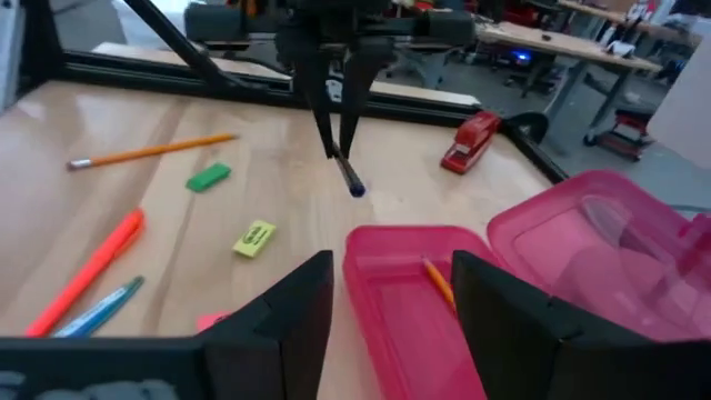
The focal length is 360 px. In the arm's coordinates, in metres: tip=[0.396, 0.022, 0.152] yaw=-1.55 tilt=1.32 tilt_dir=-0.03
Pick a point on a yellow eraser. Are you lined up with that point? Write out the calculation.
Yellow eraser: pixel (250, 243)
Spot straight below the gripper: below the image
Error right in the image ≈ -0.081 m
Error up in the image ≈ 0.162 m
Image right, in the arm's axes = (cos(yaw), sin(yaw)) = (cos(-1.55), sin(-1.55)) = (0.021, -1.000)
Image up, in the arm's axes = (-sin(yaw), cos(yaw)) = (1.000, 0.021)
Move = error right × image right + error up × image up = -0.081 × (0.021, -1.000) + 0.162 × (1.000, 0.021) = (0.160, 0.084) m
Target = tip + move = (0.396, 0.022) + (0.160, 0.084) = (0.556, 0.106) m
Distance to move = √(0.160² + 0.084²) = 0.181 m
Lined up (within 0.02 m)? 0.181 ≥ 0.02, so no
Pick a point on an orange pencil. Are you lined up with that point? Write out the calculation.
Orange pencil: pixel (84, 162)
Spot straight below the gripper: below the image
Error right in the image ≈ -0.268 m
Error up in the image ≈ 0.242 m
Image right, in the arm's axes = (cos(yaw), sin(yaw)) = (cos(-1.55), sin(-1.55)) = (0.021, -1.000)
Image up, in the arm's axes = (-sin(yaw), cos(yaw)) = (1.000, 0.021)
Move = error right × image right + error up × image up = -0.268 × (0.021, -1.000) + 0.242 × (1.000, 0.021) = (0.236, 0.273) m
Target = tip + move = (0.396, 0.022) + (0.236, 0.273) = (0.632, 0.295) m
Distance to move = √(0.236² + 0.273²) = 0.361 m
Lined up (within 0.02 m)? 0.361 ≥ 0.02, so no
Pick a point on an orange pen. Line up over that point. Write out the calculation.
Orange pen: pixel (129, 228)
Spot straight below the gripper: below the image
Error right in the image ≈ -0.181 m
Error up in the image ≈ 0.155 m
Image right, in the arm's axes = (cos(yaw), sin(yaw)) = (cos(-1.55), sin(-1.55)) = (0.021, -1.000)
Image up, in the arm's axes = (-sin(yaw), cos(yaw)) = (1.000, 0.021)
Move = error right × image right + error up × image up = -0.181 × (0.021, -1.000) + 0.155 × (1.000, 0.021) = (0.151, 0.184) m
Target = tip + move = (0.396, 0.022) + (0.151, 0.184) = (0.547, 0.206) m
Distance to move = √(0.151² + 0.184²) = 0.238 m
Lined up before the move (within 0.02 m)? 0.238 ≥ 0.02, so no
